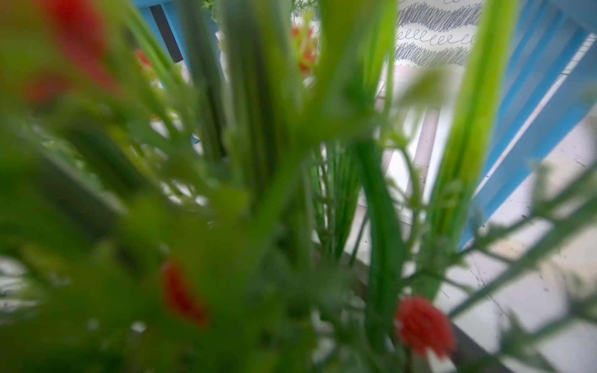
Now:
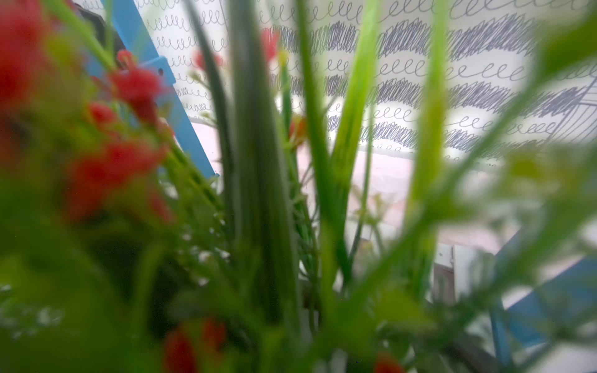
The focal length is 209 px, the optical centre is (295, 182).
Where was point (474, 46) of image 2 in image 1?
out of view
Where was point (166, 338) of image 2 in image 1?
on the gripper
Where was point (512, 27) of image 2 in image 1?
out of view
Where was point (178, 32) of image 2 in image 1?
out of view
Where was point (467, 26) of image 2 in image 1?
out of view
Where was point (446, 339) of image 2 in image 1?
on the gripper
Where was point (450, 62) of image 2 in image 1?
out of view
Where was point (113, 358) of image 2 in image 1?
on the gripper
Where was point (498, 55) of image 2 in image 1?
out of view
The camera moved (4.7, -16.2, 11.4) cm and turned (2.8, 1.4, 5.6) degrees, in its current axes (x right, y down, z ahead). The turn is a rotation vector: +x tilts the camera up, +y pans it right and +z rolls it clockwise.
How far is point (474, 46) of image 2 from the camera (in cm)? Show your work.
Same point in image 1: out of view, so can't triangulate
Depth ≈ 20.7 cm
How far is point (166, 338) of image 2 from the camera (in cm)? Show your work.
Same point in image 1: it moves with the camera, so can't triangulate
Depth ≈ 5.9 cm
